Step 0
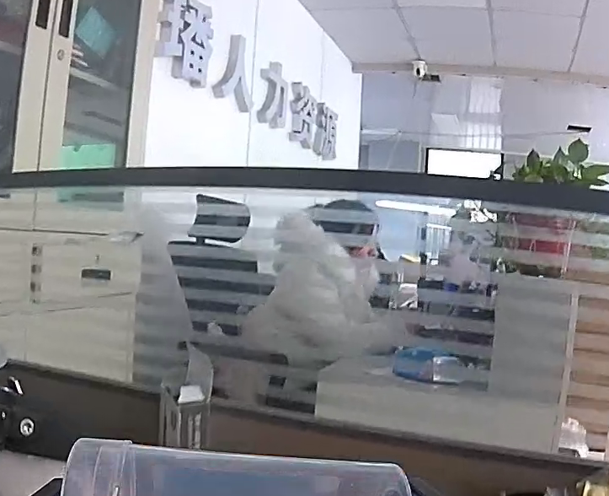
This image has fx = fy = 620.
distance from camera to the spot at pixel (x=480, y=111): 5.0 m.
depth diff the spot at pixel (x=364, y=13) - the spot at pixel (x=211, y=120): 1.2 m.
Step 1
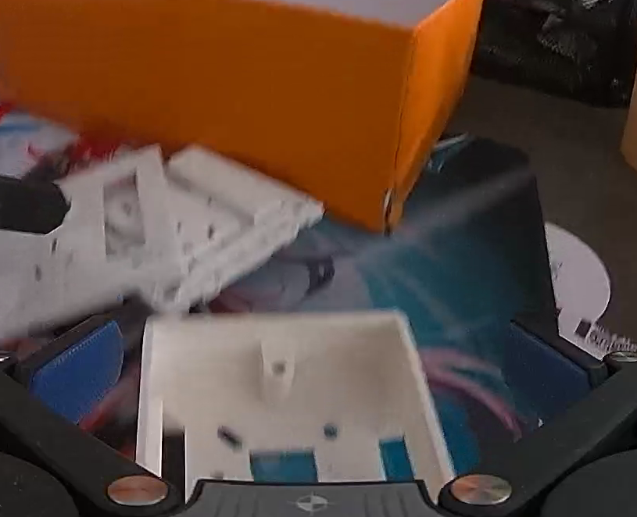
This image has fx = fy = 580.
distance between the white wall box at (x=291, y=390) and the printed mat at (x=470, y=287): 0.1 m.
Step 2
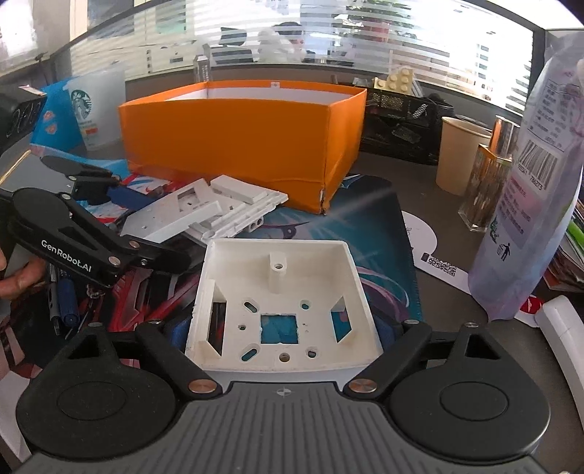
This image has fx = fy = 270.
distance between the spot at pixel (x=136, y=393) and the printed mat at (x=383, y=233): 0.2 m.
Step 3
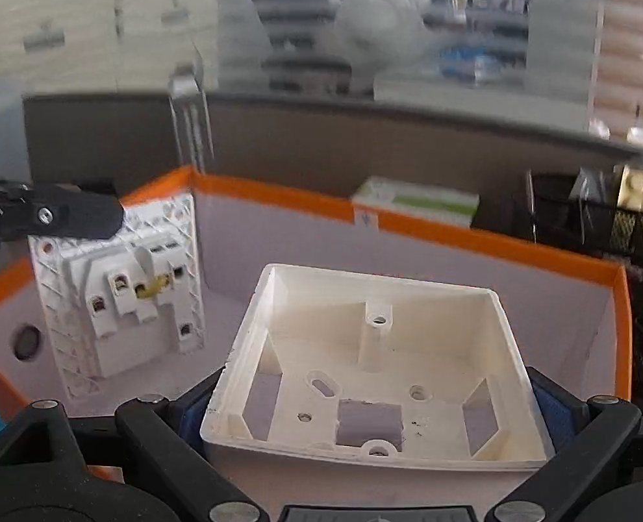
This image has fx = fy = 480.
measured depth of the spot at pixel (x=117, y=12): 0.4 m.
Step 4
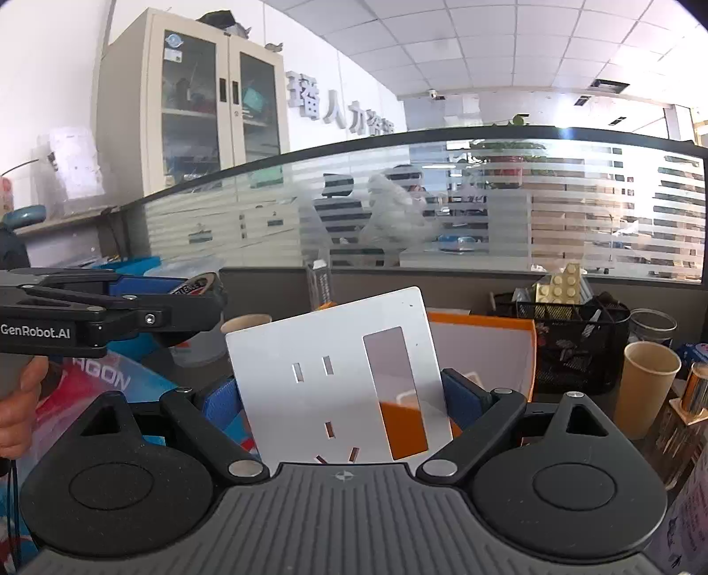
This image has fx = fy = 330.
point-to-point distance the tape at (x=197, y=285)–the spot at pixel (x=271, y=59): 1.7 m.
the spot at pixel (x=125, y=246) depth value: 0.9 m.
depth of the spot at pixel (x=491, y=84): 3.6 m.
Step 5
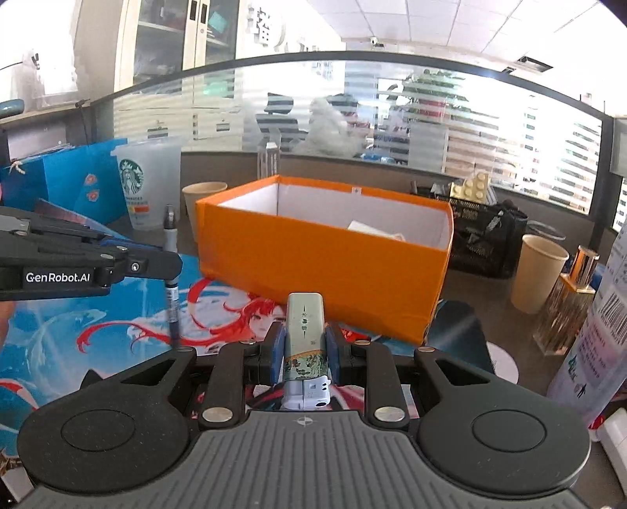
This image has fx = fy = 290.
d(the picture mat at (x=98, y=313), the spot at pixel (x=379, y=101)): 0.6 m.
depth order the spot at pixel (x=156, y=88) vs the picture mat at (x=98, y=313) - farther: The spot at pixel (x=156, y=88).
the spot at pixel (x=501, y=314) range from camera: 0.3 m.
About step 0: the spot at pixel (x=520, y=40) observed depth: 4.1 m.
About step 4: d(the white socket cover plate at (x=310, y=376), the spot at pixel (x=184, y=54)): 1.3 m.
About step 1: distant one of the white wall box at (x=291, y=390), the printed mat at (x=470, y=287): The printed mat.
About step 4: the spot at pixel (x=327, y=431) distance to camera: 0.1 m.
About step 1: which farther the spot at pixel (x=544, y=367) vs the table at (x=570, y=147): The table at (x=570, y=147).
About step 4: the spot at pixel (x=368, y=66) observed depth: 3.2 m.
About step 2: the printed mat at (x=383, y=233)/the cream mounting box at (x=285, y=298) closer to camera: The cream mounting box.
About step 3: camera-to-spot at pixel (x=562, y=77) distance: 0.3 m.
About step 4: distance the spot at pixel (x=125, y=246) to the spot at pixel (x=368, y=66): 3.5 m.
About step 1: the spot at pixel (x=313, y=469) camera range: 0.2 m.
